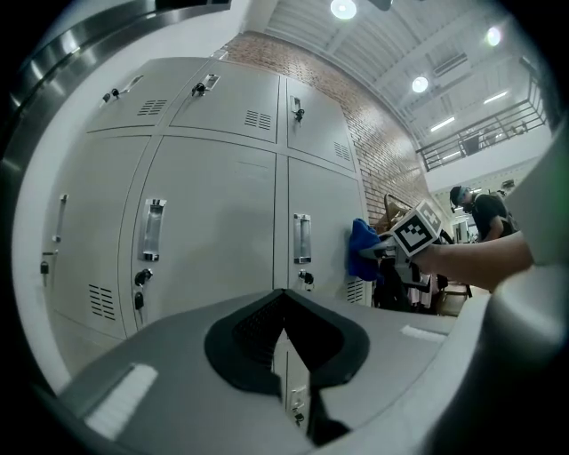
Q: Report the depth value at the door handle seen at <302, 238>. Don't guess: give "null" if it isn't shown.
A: roughly 28.7 centimeters
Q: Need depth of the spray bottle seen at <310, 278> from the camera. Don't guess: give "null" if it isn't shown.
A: null
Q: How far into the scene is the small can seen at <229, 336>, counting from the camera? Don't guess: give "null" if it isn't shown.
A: null
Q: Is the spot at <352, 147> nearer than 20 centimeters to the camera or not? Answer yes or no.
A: no
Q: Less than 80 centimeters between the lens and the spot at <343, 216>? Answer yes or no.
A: yes
